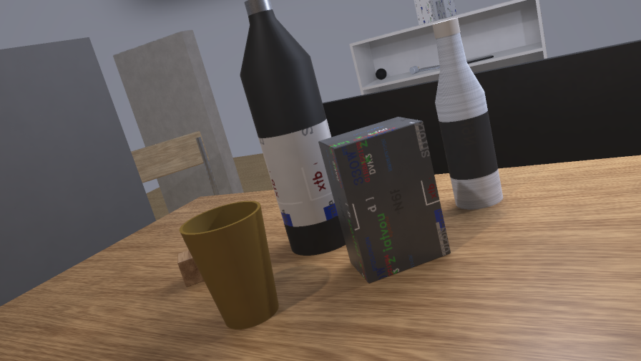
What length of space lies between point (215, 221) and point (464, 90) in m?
0.325

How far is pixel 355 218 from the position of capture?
504mm

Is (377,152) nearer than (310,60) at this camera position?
Yes

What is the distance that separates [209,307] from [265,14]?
0.338 meters

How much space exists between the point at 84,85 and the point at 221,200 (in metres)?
0.404

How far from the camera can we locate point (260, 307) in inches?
19.54

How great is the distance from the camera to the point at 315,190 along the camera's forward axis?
1.995ft

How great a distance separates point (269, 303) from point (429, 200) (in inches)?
7.58

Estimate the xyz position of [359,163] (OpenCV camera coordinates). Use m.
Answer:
(0.038, -0.016, 0.494)

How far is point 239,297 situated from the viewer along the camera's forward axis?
48.5 centimetres

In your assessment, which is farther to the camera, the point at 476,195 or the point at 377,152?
the point at 476,195

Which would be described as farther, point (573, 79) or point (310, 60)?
point (573, 79)

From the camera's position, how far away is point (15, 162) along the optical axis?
3.172 ft

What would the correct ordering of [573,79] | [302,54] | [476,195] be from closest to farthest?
[302,54]
[476,195]
[573,79]

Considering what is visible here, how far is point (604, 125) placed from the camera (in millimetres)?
953

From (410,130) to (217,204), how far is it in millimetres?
590

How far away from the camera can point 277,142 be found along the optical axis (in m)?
0.596

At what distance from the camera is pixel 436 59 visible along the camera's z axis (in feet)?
8.330

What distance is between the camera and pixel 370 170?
49.8cm

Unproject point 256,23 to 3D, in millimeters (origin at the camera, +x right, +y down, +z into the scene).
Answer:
(-74, -181, 585)

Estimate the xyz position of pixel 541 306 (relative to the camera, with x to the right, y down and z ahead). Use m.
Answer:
(0.178, 0.101, 0.408)

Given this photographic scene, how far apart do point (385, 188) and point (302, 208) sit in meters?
0.141

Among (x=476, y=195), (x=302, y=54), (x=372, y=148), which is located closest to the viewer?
(x=372, y=148)
